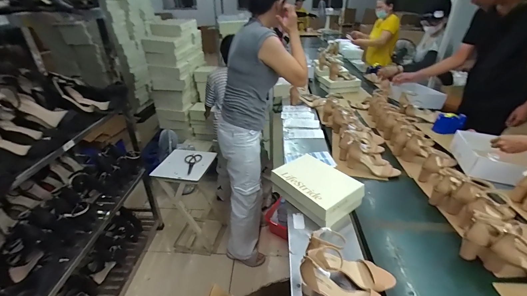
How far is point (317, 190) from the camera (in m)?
0.95
